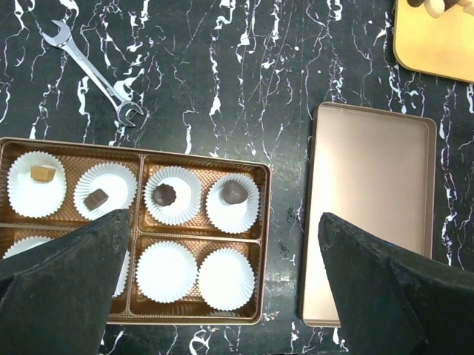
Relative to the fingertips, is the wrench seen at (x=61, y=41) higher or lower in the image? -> Higher.
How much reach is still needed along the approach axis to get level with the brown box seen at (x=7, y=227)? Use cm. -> Roughly 10.9 cm.
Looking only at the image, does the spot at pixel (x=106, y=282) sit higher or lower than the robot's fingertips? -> Lower.
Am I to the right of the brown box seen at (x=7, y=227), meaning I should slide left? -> Yes.
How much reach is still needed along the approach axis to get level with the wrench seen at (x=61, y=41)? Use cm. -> Roughly 32.6 cm.
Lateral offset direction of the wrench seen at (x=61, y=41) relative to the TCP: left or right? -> Left.
